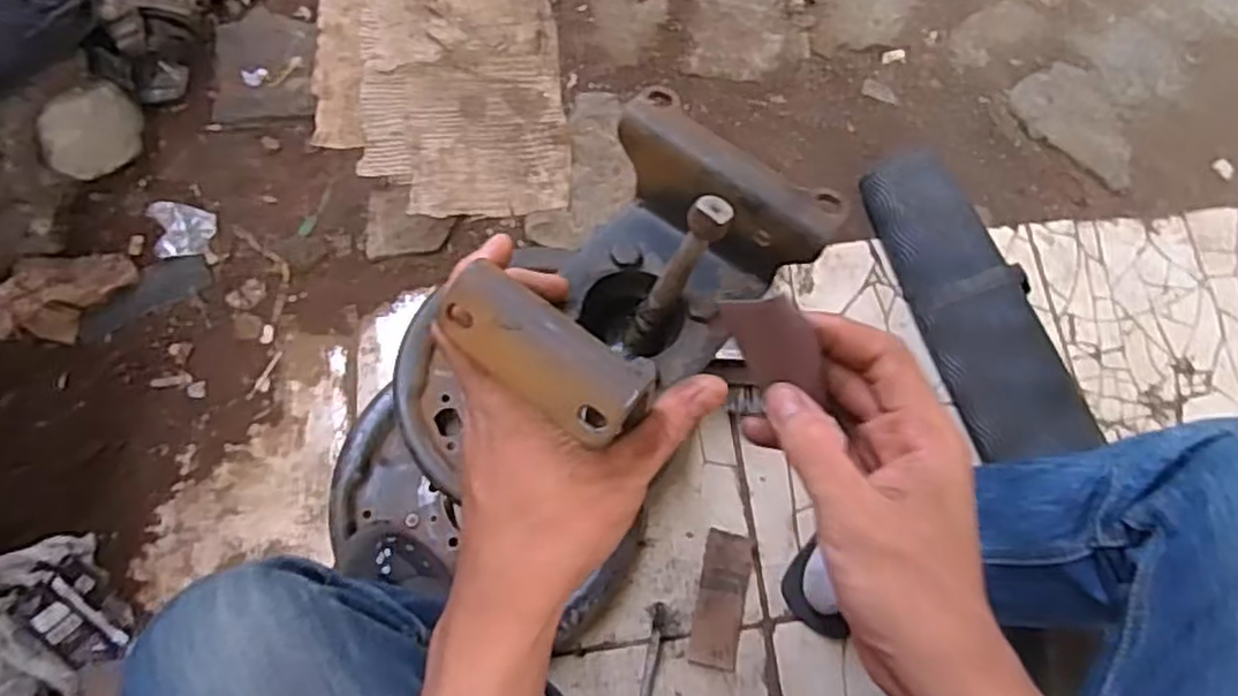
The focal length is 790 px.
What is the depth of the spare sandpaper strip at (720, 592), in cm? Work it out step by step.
Edge pixels: (733, 533), (708, 668)
Physical size: about 14.2 cm
Size in pixels = sqrt((733 - 708)^2 + (668 - 533)^2) = 137 px
Depth = focal length * physical size / size in pixels = 790 * 14.2 / 137 = 81.9 cm
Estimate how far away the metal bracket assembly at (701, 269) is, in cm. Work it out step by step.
Edge pixels: (509, 390), (747, 154)
Physical size: about 14.6 cm
Size in pixels = sqrt((747 - 509)^2 + (390 - 154)^2) = 335 px
Depth = focal length * physical size / size in pixels = 790 * 14.6 / 335 = 34.4 cm
